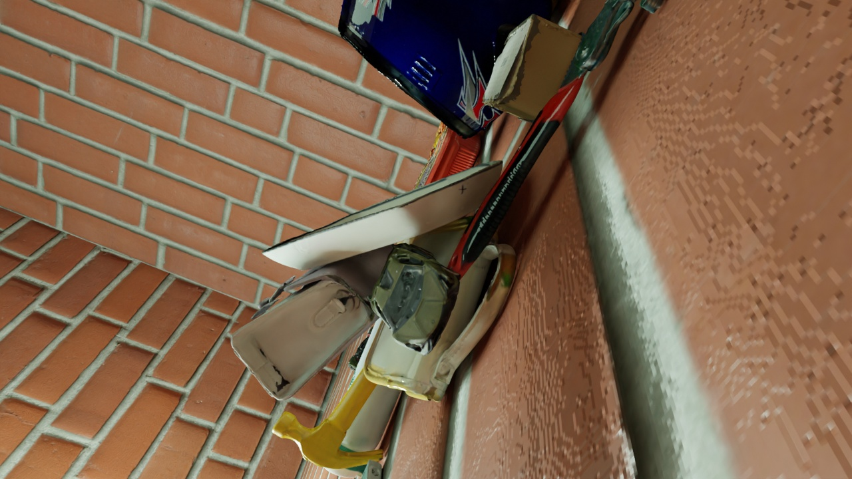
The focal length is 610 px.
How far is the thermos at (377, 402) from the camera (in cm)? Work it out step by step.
Opposite edges: (381, 321), (338, 476)
True size across the view: about 20.7 cm
Apparent size = sqrt((381 - 338)^2 + (476 - 321)^2) = 161 px
Depth = focal length * true size / apparent size = 610 * 20.7 / 161 = 78.4 cm
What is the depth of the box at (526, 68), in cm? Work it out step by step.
Opposite edges: (551, 22), (509, 114)
True size across the view: about 10.0 cm
Apparent size = sqrt((551 - 509)^2 + (114 - 22)^2) = 101 px
Depth = focal length * true size / apparent size = 610 * 10.0 / 101 = 60.4 cm
